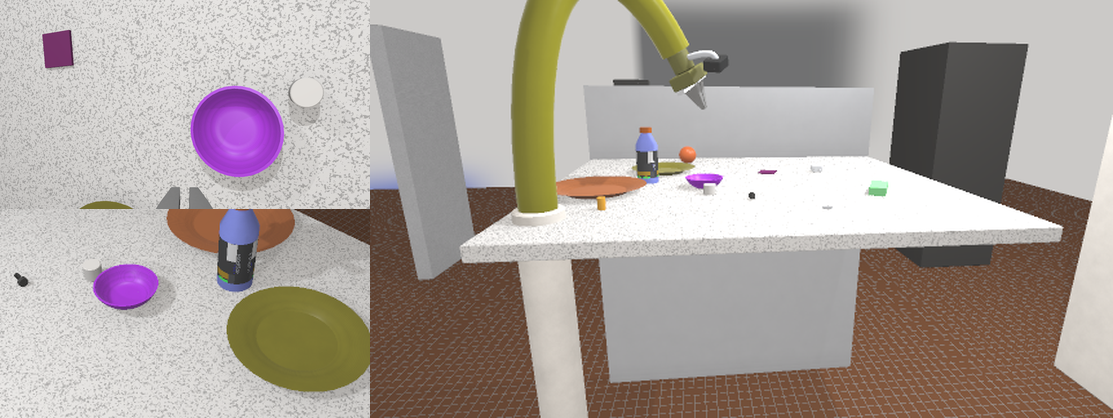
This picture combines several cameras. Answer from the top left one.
closer to camera: the bowl at [236, 131] or the cylinder at [306, 92]?
=> The nearer one is the cylinder.
the spot at pixel [229, 153] further from lens than the tile at [58, 49]
Yes or no?
=> No.
I'm checking: the spot at pixel [43, 11] further than 20 cm from the camera? Yes or no?
=> Yes.
From where the camera is, is the spot at pixel [300, 164] the more distant one compared to the spot at pixel [107, 149]? Yes or no?
=> No.
How far is the cylinder at [306, 92] from the bowl at [236, 131]?
=> ~8.1 cm
Under 71 cm from the camera, the spot at pixel [24, 16]? Yes or no?
=> Yes.
I want to know how far the spot at pixel [282, 44] is from the camera.
=> Maybe 25.4 cm.
